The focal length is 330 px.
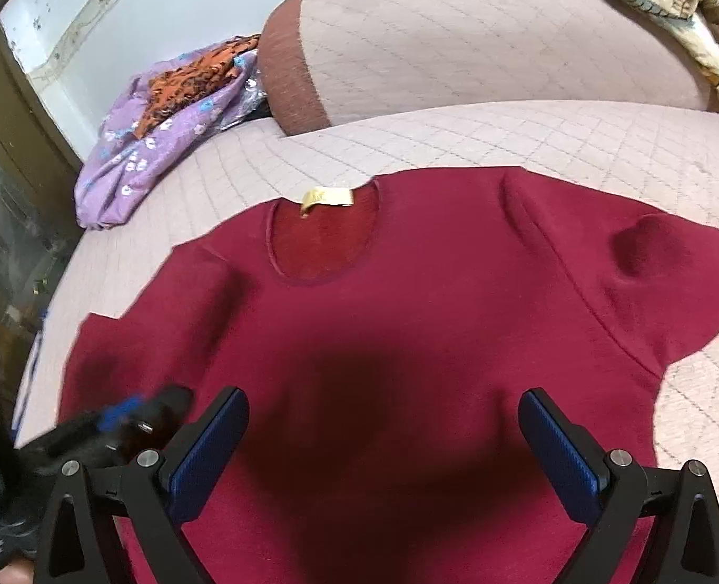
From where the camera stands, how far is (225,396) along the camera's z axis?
102 millimetres

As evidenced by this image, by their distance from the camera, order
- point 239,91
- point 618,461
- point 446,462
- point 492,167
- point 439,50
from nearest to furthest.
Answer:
point 618,461, point 446,462, point 492,167, point 439,50, point 239,91

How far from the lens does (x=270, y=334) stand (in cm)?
20.3

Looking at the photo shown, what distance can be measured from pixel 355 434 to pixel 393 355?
0.152ft

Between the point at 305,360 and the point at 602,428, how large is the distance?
16.2 centimetres

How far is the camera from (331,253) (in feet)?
0.74

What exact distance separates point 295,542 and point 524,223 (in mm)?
218

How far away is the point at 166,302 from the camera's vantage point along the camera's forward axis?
21.9 centimetres

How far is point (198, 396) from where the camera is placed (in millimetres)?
191

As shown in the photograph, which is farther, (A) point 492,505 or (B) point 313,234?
(B) point 313,234

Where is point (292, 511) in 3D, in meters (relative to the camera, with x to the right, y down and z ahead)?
(-0.035, 0.108, 0.130)

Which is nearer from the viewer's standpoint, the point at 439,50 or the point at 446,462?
the point at 446,462

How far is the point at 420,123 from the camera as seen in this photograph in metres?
0.32

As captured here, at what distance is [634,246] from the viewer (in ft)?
0.45

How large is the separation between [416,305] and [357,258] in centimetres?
5.9

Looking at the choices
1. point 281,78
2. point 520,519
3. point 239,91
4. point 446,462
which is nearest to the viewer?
point 520,519

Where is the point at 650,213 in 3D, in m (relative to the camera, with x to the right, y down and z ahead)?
(0.193, -0.054, 0.145)

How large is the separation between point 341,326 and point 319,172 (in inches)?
7.39

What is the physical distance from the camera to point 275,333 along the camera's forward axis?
0.20 metres

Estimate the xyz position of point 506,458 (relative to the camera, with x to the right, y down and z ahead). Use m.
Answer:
(0.063, 0.074, 0.117)

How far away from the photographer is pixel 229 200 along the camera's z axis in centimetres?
34.0

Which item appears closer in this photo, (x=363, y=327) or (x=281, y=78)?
(x=363, y=327)

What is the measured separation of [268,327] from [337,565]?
0.15 m
